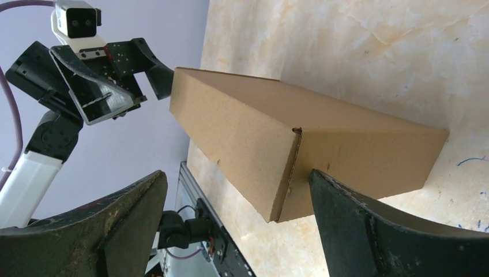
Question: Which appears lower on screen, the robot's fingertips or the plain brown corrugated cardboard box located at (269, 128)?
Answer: the robot's fingertips

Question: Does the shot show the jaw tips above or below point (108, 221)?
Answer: above

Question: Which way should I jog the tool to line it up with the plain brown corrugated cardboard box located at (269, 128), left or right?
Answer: right

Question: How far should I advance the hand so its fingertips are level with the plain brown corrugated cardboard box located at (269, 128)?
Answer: about 2.2 cm

